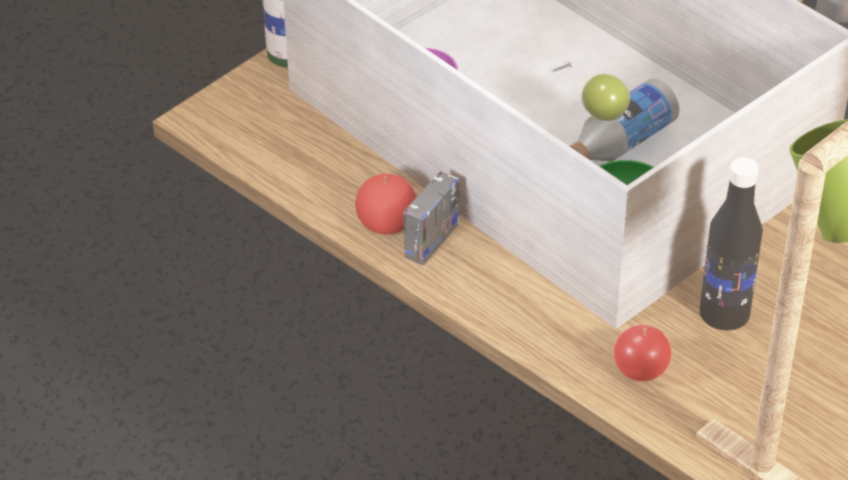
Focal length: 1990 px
Prompt: The box at (431,218) from the bottle at (632,125), distance, in feet? Answer in a sentence.
Response: My estimate is 1.0 ft.

Prompt: Is it the case that the surface at (73,23) lies farther from the camera than the box at (431,218)?
Response: Yes

Prompt: Can you tell me which is farther away, the surface at (49,139) or the bottle at (632,125)? Tell me briefly.
Response: The surface at (49,139), by depth.

Prompt: distance the surface at (686,142) and the surface at (66,372)
Report lengths in feet. Tell me briefly.
Response: Close to 3.7 ft.

Prompt: Do you think the surface at (768,414) or the surface at (686,142) is closer to the camera? Answer in a sentence.
Response: The surface at (768,414) sits closer.

Prompt: closer one? the surface at (754,257) / the surface at (62,220)
Answer in a sentence.
Response: The nearer one is the surface at (754,257).

Prompt: What is the direct line distance between the surface at (49,139) and the surface at (768,414), in feet? Tell me briefly.
Response: Around 6.0 ft.

